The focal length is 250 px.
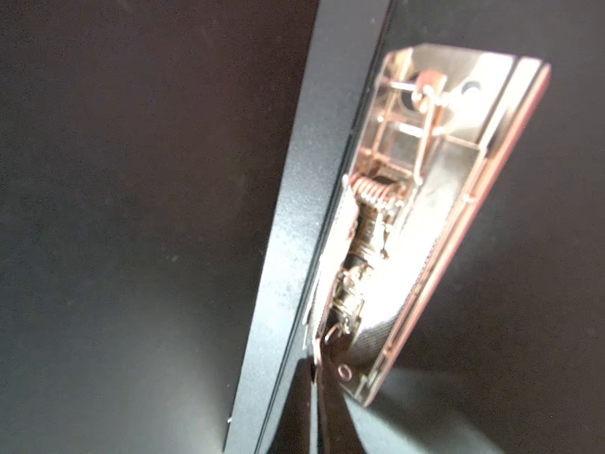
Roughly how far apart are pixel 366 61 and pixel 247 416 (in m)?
0.172

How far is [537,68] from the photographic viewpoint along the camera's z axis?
0.052 meters

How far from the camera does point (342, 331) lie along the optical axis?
0.325 feet

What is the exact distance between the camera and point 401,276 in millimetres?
84

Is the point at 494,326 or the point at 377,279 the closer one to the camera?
the point at 494,326

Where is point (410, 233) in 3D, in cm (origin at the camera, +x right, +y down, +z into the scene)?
(3.4, 0.2, 7.9)

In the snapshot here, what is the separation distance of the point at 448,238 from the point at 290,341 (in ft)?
0.265

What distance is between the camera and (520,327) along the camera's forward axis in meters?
0.061

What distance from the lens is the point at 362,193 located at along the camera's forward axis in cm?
8.4

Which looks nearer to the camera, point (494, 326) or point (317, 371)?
point (494, 326)

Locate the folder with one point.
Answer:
(119,235)

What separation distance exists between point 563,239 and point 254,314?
0.115 meters

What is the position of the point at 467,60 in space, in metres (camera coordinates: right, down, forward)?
(0.040, -0.038, 0.060)

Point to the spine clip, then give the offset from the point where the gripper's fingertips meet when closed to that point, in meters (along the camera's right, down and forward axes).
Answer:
(414, 204), offset (0.032, -0.056, -0.018)

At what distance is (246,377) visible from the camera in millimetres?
140

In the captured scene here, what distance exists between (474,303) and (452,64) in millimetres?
59

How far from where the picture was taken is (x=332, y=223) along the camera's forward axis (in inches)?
3.73

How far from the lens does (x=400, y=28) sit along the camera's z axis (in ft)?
0.218

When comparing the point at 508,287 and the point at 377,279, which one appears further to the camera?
the point at 377,279
